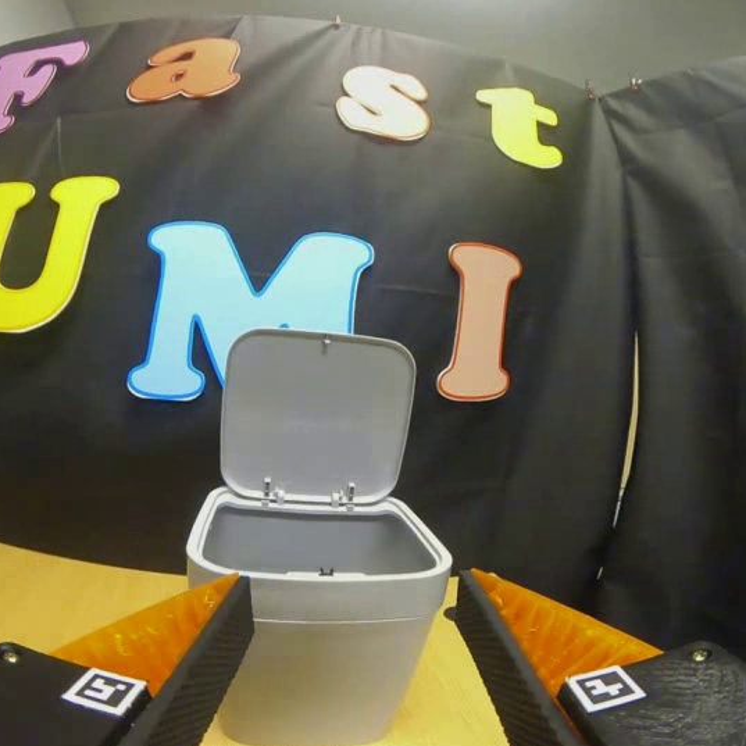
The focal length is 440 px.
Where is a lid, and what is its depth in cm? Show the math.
Pixel: (316, 400)
Opposite edges: (223, 409), (407, 424)
Apparent size = sqrt((407 - 223)**2 + (424 - 409)**2) = 185 px
Actual size ~ 19.9 cm
Depth = focal length * actual size / apparent size = 440 * 19.9 / 185 = 47.3 cm
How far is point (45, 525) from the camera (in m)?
0.618
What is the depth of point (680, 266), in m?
0.669
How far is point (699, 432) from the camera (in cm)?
63.6
